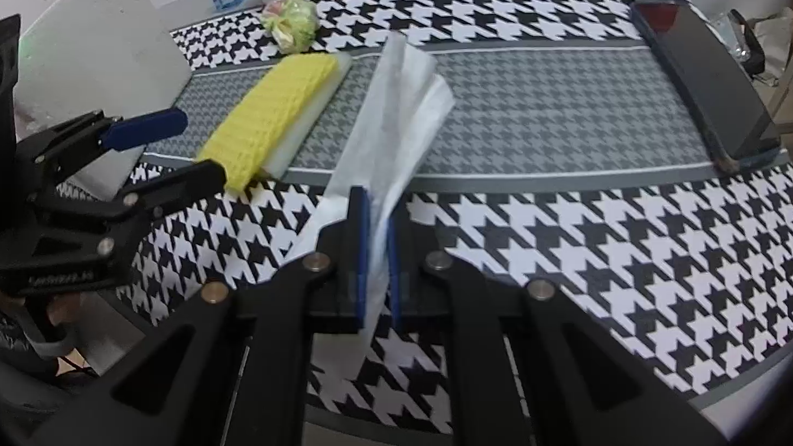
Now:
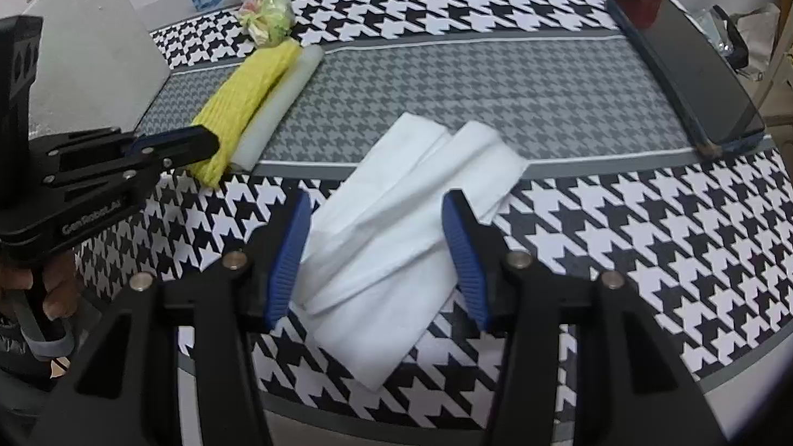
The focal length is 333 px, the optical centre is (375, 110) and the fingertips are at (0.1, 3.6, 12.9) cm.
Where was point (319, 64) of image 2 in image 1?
[347, 71]
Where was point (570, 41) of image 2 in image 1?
[595, 51]
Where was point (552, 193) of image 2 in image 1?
[576, 206]
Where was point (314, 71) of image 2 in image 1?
[343, 78]
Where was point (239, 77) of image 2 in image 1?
[265, 83]
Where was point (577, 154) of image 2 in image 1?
[601, 167]
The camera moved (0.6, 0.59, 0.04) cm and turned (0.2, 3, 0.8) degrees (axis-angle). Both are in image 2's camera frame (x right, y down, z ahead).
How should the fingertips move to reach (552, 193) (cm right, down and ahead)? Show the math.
Match in image 1: (576, 206)
Lens distortion: too large to triangulate
Estimated depth ≈ 14.1 cm
Right of the camera ≈ 8.5 cm
Down from the camera ≈ 4.0 cm
Offset = (right, down, depth) − fingertips = (8.5, 4.0, 14.1) − (0.1, 3.6, 12.9) = (8.4, 0.4, 1.2) cm
If I closed now, would that point be between the fingertips? no
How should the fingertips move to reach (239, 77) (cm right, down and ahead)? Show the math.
Match in image 1: (265, 83)
Lens distortion: small
Without the rotation = (265, 83) rotated by (-0.2, -3, -0.8) degrees = (245, 85)
Shift in y = 85 − 77 = 8 px, too small to triangulate
Estimated depth ≈ 22.3 cm
Right of the camera ≈ -9.8 cm
Down from the camera ≈ -2.4 cm
Offset = (right, down, depth) − fingertips = (-9.8, -2.4, 22.3) − (0.1, 3.6, 12.9) = (-9.9, -6.0, 9.4) cm
If I closed now, would that point be between the fingertips? no
